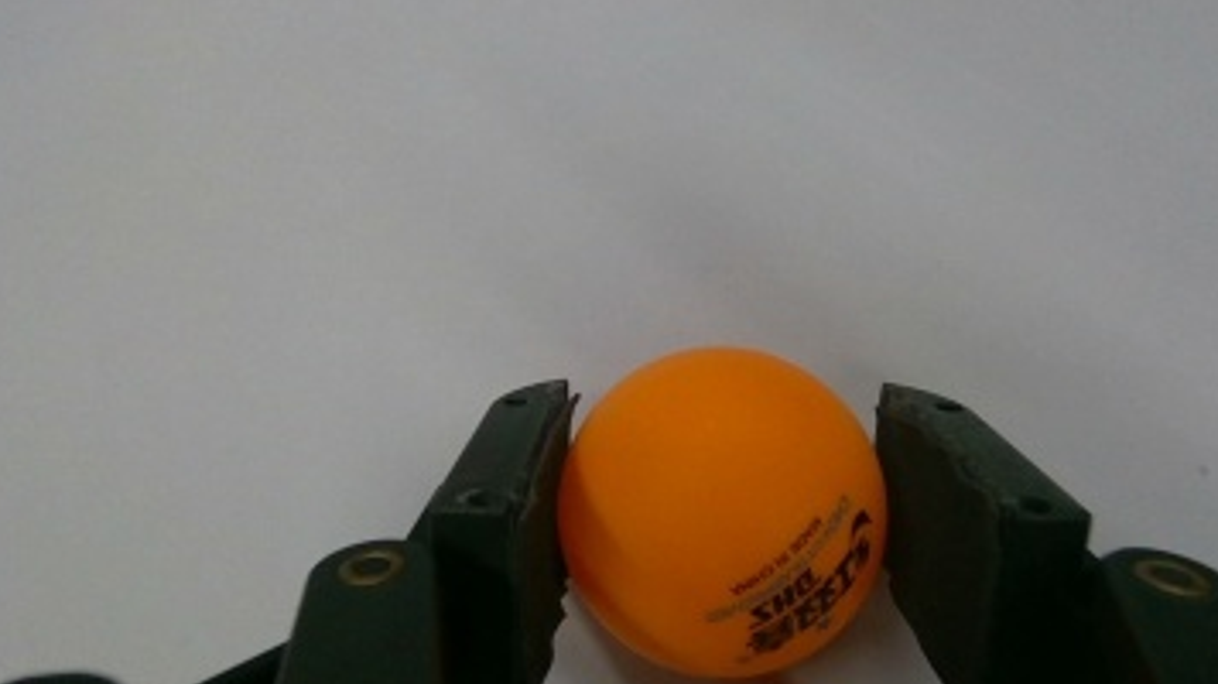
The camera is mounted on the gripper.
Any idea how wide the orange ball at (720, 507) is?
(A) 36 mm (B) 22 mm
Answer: (A) 36 mm
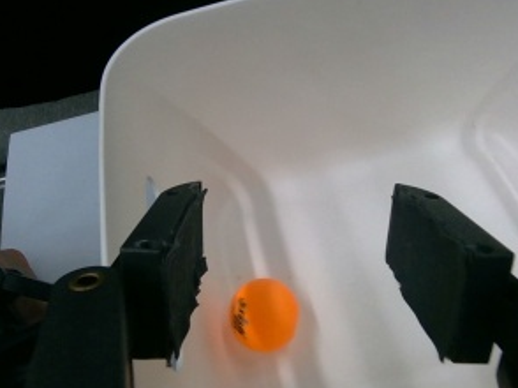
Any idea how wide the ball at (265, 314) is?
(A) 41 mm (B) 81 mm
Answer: (A) 41 mm
